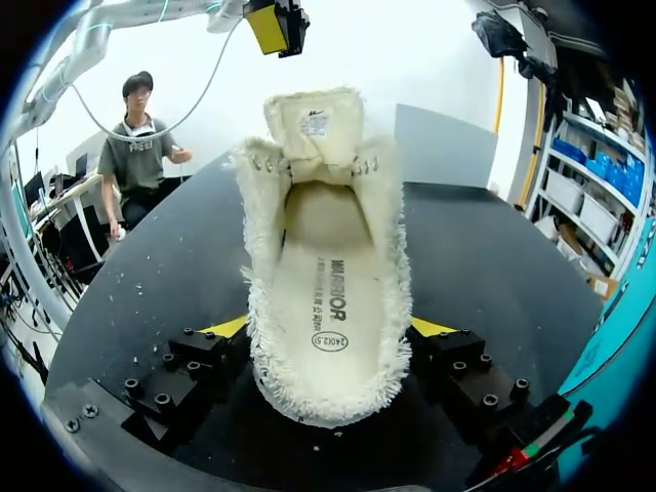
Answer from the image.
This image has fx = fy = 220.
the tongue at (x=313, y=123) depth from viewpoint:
16.1 centimeters.
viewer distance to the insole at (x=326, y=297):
11.9 centimeters.
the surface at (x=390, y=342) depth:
8.4 centimeters.
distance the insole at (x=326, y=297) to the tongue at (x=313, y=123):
13.8 centimeters.
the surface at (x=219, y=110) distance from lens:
117.2 centimeters.
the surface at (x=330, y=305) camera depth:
11.5 centimeters.
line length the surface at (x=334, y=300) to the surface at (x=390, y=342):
4.3 centimeters.
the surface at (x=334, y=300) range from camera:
11.8 centimeters.
